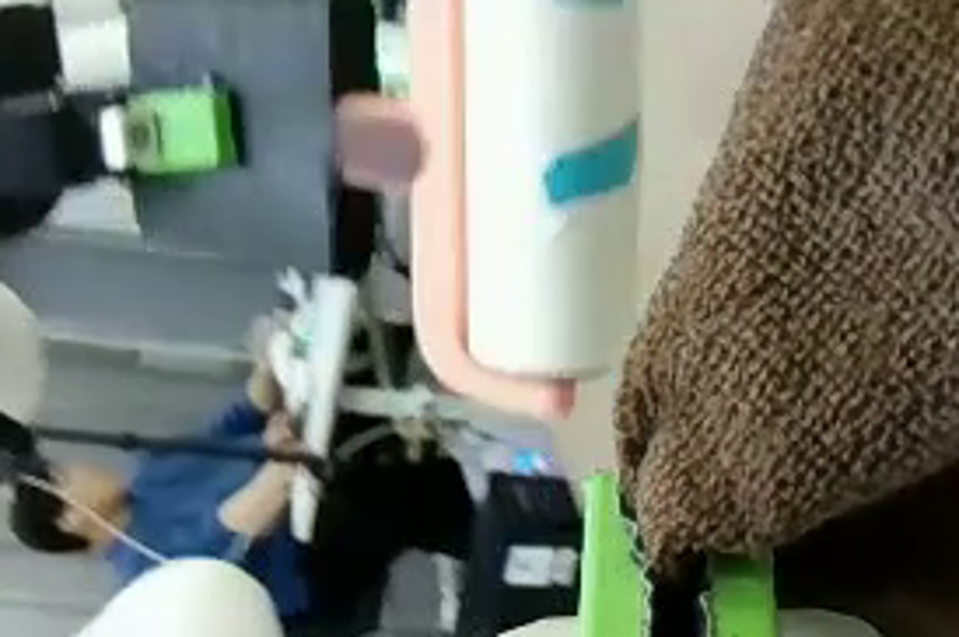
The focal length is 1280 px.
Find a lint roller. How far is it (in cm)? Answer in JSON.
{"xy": [516, 124], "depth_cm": 29.9}
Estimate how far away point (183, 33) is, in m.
0.369
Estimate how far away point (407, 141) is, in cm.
32.1
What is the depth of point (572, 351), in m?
0.310
